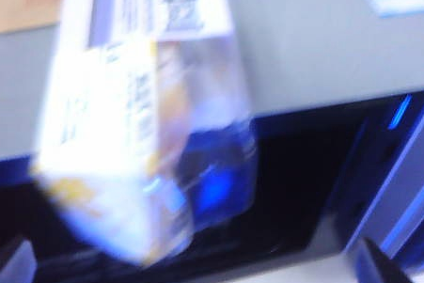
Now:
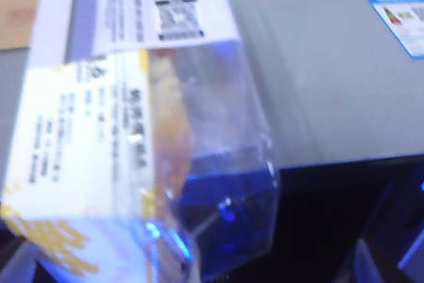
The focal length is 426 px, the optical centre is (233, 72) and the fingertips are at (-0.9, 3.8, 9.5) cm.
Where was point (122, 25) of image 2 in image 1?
[135, 17]
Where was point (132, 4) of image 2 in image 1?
out of view
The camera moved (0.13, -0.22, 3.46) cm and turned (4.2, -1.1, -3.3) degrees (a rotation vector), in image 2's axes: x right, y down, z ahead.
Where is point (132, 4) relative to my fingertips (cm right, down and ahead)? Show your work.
In image 1: out of view, so can't triangulate
Depth by eye ≈ 13.7 cm
Right of the camera = (x - centre x) · depth / focal length = (132 - 233) · 13.7 / 426 = -3.2 cm
Down from the camera = (y - centre y) · depth / focal length = (4 - 72) · 13.7 / 426 = -2.2 cm
From the fingertips = (right, down, depth) - fingertips = (-3.2, -2.2, 13.7) - (-0.9, 3.8, 9.5) = (-2.3, -6.0, 4.2) cm
Between the fingers? no
